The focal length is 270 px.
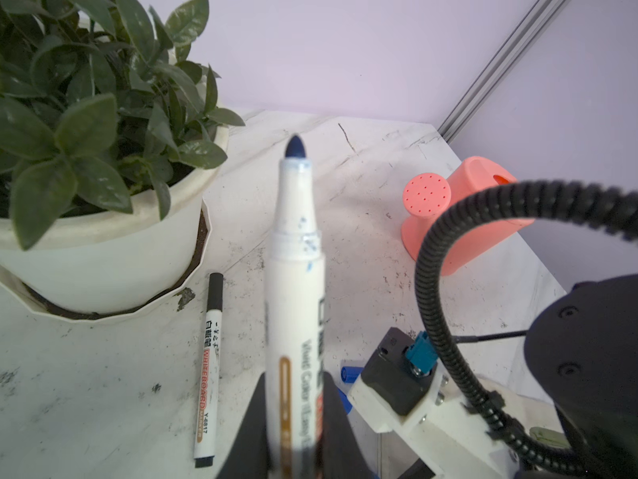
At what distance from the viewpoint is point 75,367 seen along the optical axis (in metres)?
0.185

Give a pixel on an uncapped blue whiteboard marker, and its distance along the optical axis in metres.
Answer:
[295,248], 0.054 metres

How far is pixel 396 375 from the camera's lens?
0.153m

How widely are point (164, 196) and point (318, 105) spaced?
0.429 meters

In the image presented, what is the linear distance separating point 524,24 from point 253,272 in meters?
0.634

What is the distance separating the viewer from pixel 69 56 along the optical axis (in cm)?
10.6

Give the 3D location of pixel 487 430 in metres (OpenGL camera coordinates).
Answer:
(0.085, -0.090, -0.145)

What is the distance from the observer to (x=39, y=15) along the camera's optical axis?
0.088 meters

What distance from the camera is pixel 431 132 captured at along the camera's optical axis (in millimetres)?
620

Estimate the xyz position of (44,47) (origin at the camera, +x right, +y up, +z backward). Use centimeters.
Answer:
(-9.8, 6.4, -8.7)

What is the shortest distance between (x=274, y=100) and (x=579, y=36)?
0.515 metres

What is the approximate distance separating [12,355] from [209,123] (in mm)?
210

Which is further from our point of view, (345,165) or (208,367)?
(345,165)

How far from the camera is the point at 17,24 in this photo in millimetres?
85

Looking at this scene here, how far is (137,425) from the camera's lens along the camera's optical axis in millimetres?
183

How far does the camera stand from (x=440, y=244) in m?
0.104

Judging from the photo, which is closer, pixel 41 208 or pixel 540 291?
pixel 41 208

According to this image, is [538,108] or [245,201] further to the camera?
[538,108]
